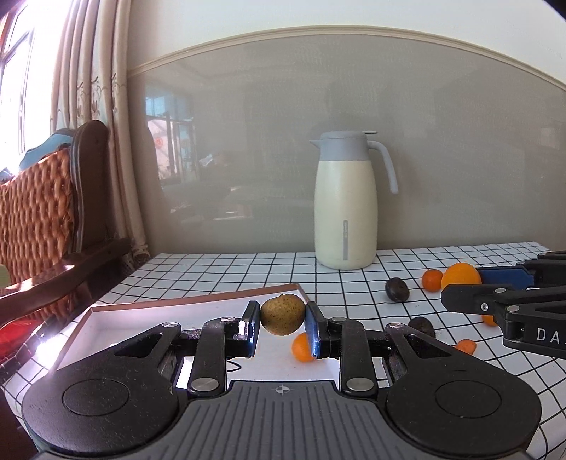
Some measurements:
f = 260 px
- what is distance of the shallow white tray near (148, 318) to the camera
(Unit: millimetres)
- 343mm
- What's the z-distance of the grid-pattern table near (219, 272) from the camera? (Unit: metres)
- 0.547m
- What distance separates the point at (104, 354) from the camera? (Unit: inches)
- 2.5in
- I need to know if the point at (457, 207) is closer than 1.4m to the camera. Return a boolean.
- true
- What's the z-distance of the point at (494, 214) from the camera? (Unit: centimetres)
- 56.1cm
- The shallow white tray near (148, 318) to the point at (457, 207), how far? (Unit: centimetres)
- 72.0cm
